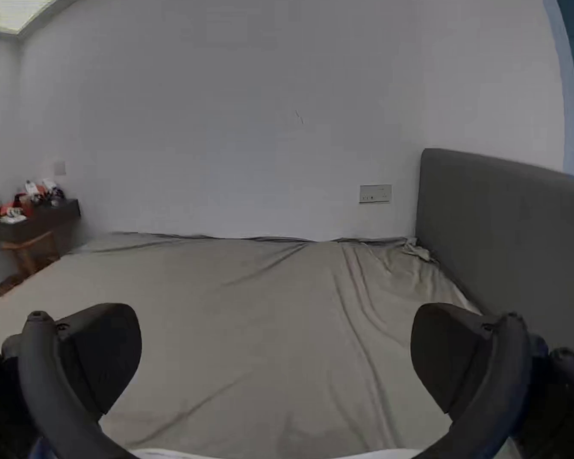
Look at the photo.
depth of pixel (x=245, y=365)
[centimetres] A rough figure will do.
59 centimetres or so.

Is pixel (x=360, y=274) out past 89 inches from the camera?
No.

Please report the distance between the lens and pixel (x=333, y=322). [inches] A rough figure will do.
Roughly 29 inches from the viewpoint.

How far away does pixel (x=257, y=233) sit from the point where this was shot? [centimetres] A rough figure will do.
135 centimetres from the camera.

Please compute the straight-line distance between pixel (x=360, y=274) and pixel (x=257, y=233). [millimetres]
They're about 615 millimetres apart.

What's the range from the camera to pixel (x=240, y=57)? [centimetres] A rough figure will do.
Estimated at 100 centimetres.

